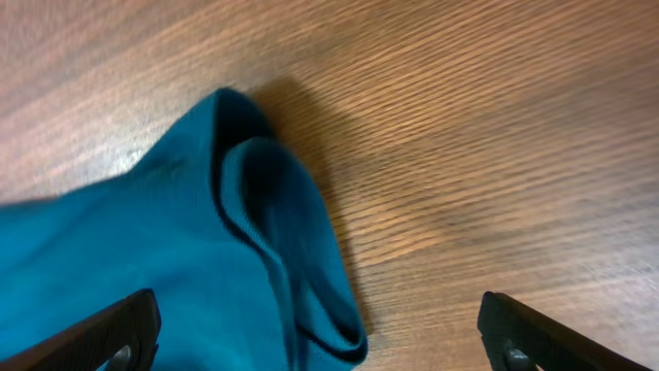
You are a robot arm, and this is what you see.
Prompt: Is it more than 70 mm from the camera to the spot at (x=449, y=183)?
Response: yes

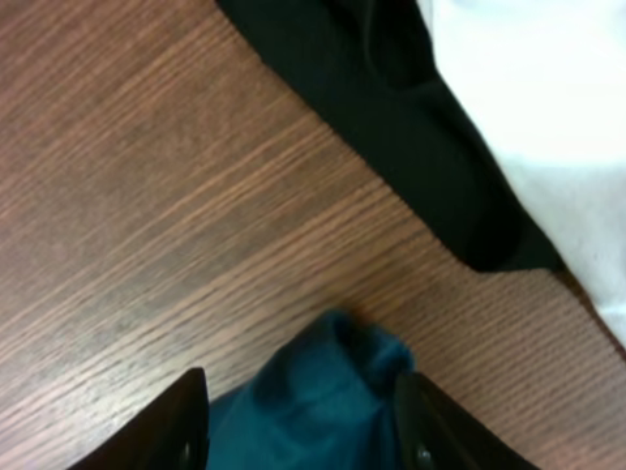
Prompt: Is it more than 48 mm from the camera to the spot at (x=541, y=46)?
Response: yes

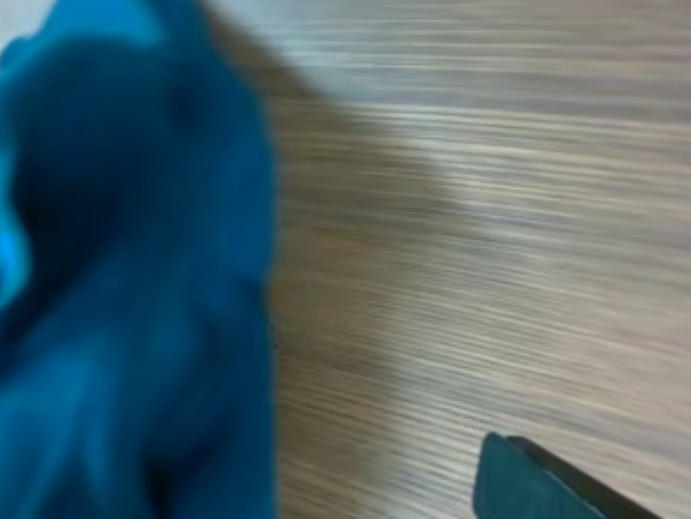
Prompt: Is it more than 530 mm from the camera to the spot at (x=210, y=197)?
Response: no

